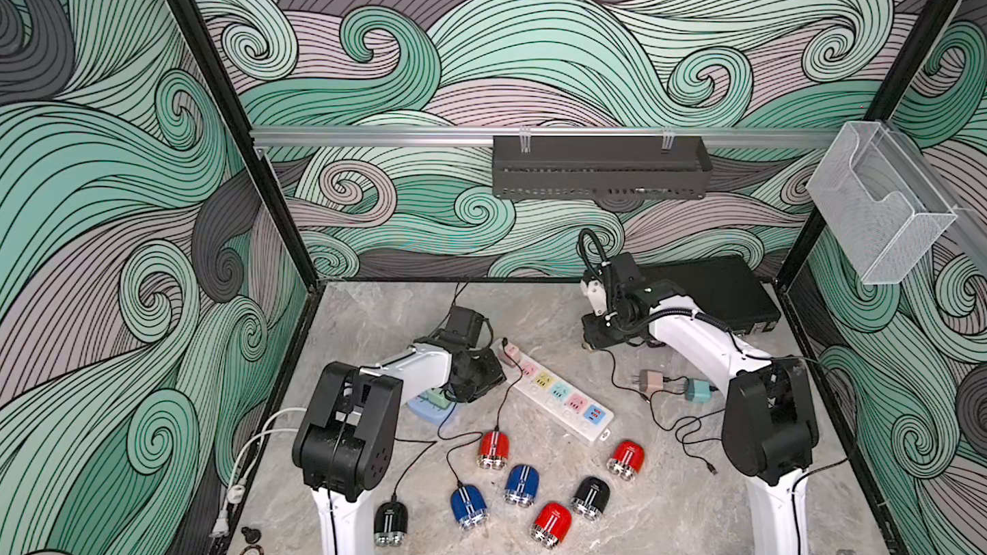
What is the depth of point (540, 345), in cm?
111.1
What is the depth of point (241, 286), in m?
0.988
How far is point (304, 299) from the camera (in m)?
1.266
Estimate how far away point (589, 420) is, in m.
0.956
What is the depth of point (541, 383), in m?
1.010
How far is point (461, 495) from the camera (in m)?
0.860
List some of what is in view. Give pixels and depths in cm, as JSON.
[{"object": "red shaver near strip", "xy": [494, 446], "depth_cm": 91.9}, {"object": "black shaver", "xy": [590, 495], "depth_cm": 86.0}, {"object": "blue round power socket", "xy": [426, 411], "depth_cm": 97.2}, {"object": "red shaver front", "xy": [553, 522], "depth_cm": 82.9}, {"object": "white power cable", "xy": [234, 494], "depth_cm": 91.7}, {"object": "white long power strip", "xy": [551, 397], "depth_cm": 99.0}]
